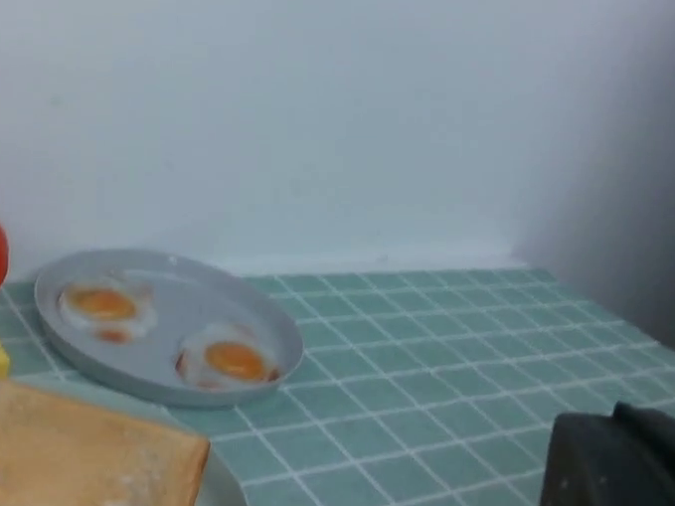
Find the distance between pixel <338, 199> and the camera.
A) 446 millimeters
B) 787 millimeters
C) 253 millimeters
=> B
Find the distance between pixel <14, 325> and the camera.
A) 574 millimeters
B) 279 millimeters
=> A
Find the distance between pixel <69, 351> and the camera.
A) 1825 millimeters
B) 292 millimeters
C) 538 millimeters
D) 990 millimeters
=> C
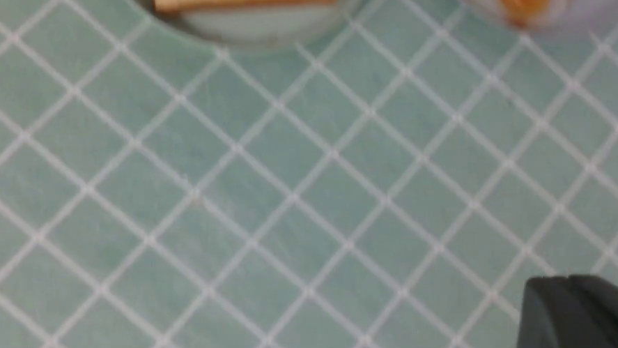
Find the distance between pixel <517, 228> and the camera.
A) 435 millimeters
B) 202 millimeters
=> A
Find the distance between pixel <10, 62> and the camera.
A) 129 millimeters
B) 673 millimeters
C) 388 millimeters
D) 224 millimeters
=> C
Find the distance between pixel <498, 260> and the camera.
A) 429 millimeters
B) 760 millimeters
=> A
